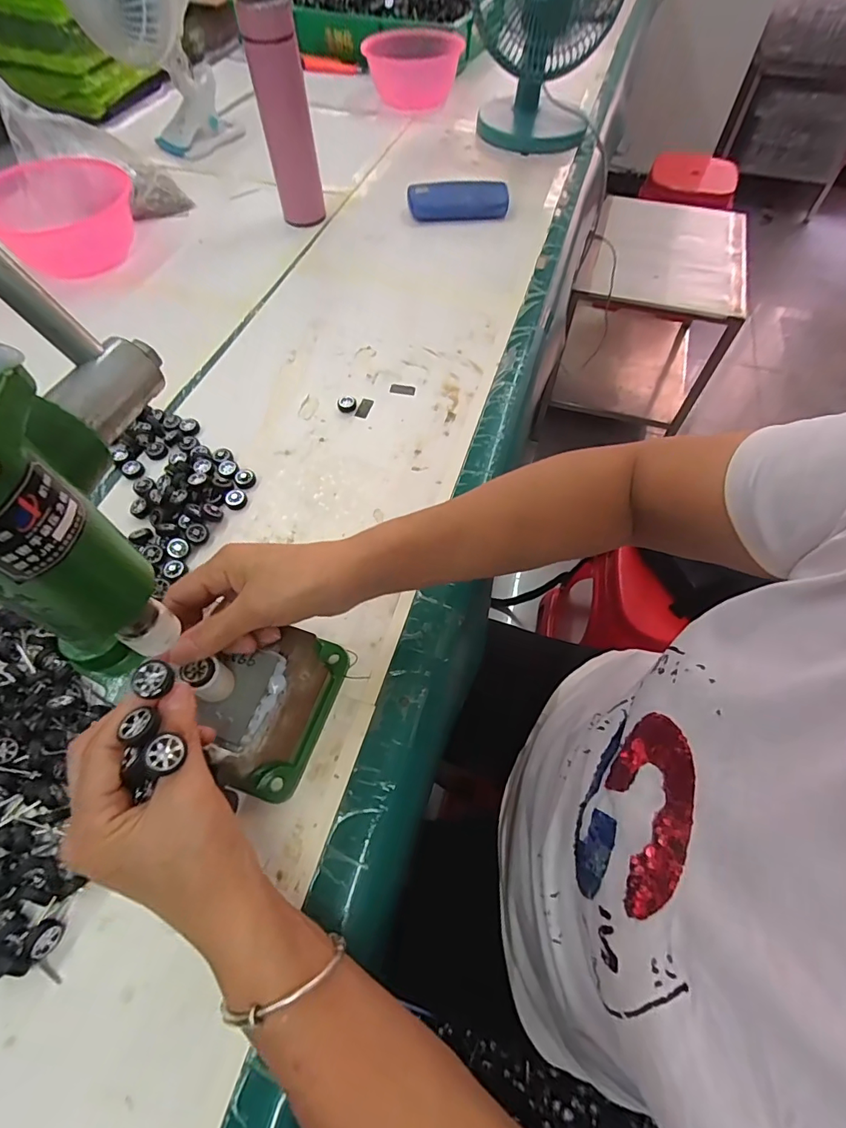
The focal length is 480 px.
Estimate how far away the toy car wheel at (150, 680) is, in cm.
25.3
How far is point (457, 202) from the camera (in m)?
0.709
